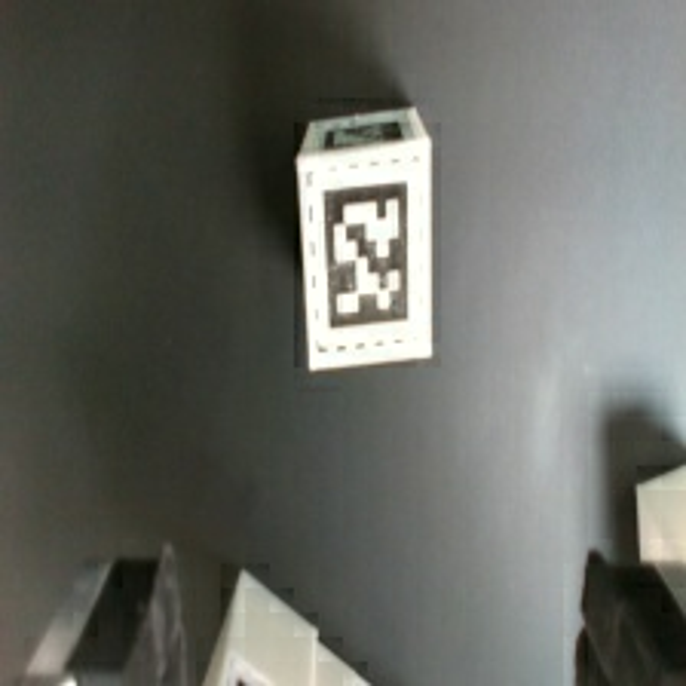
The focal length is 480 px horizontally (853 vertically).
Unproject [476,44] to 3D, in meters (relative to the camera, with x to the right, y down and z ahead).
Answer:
(0.035, -0.045, 0.132)

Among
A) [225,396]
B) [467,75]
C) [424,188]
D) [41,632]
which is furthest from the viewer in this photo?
[41,632]

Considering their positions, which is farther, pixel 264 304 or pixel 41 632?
pixel 41 632

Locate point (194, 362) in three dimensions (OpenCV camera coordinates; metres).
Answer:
(-0.048, 0.004, 0.153)

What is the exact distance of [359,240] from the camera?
4.48 inches

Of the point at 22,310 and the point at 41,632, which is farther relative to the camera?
the point at 41,632

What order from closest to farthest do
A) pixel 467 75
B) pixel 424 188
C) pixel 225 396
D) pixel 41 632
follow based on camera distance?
pixel 424 188
pixel 467 75
pixel 225 396
pixel 41 632

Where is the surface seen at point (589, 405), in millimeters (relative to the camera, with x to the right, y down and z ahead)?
(77, 12, 154)

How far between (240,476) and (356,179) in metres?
0.08

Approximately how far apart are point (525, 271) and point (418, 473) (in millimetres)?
50

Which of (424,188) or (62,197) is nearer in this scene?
(424,188)

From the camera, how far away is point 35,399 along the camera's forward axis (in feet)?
0.51

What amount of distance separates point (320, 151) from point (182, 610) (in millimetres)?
112

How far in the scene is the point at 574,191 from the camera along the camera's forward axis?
140 millimetres

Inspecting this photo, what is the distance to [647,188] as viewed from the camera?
0.14 metres

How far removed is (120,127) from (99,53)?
0.01 meters

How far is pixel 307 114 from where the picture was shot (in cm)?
13.6

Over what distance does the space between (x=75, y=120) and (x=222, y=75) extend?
43mm

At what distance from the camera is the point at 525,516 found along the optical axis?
0.16 meters

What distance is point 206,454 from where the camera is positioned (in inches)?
6.28

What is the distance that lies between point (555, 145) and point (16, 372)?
0.554 ft

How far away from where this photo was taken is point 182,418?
15.7 centimetres

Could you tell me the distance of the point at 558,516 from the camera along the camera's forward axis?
0.535ft
